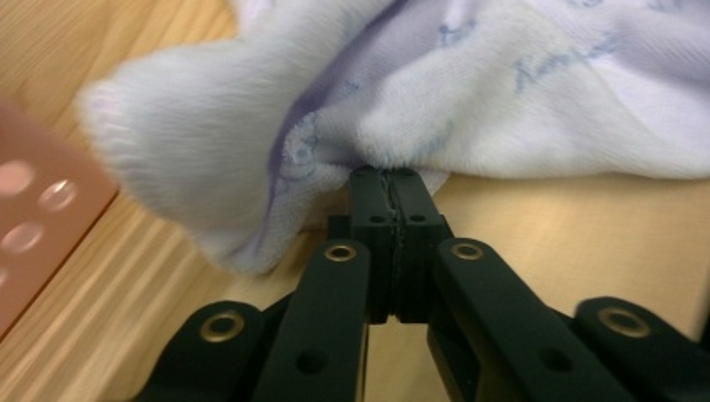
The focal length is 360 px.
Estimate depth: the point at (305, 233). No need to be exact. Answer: Approximately 12 cm.
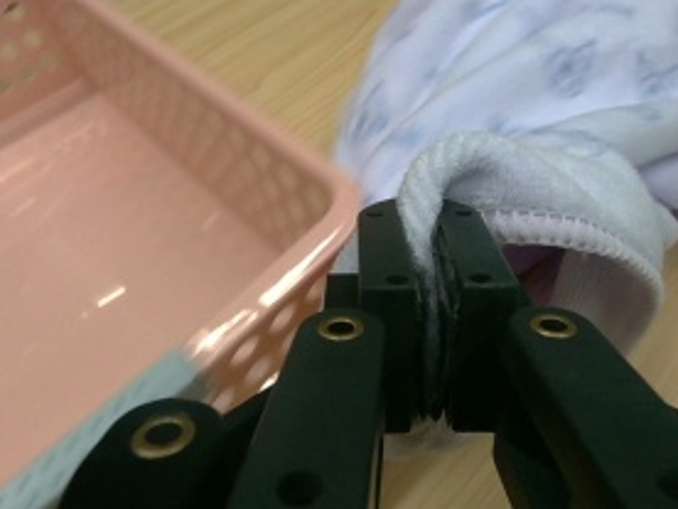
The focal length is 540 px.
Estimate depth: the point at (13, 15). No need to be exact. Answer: Approximately 32 cm.
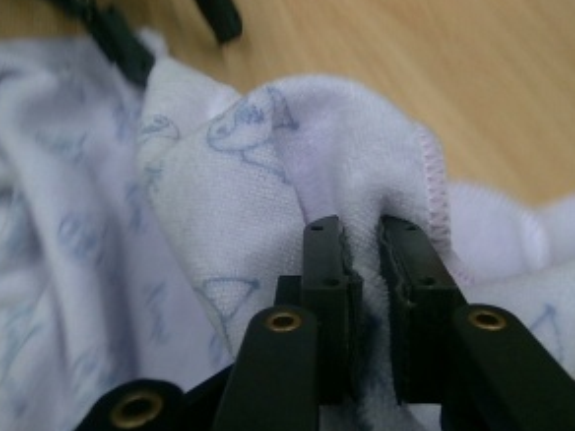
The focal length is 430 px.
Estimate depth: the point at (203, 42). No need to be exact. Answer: Approximately 28 cm.
